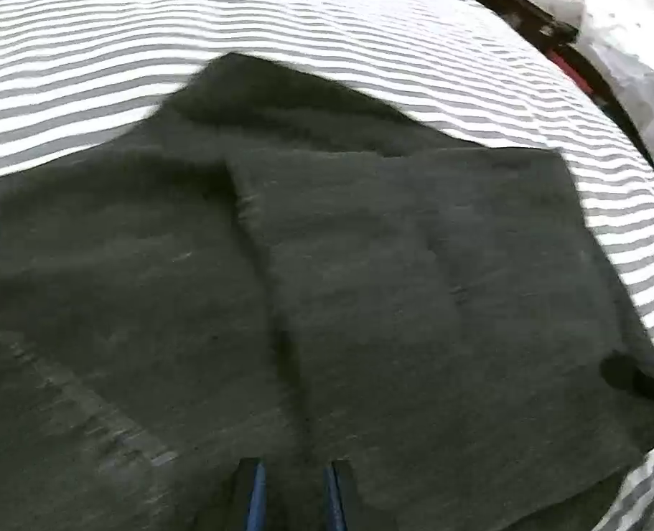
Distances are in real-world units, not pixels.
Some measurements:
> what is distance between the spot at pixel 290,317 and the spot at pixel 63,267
Around 0.071 m
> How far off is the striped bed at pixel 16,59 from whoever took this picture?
Around 0.168 m
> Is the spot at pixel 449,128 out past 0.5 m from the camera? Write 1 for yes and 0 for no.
0
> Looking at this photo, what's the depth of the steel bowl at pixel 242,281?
Not found
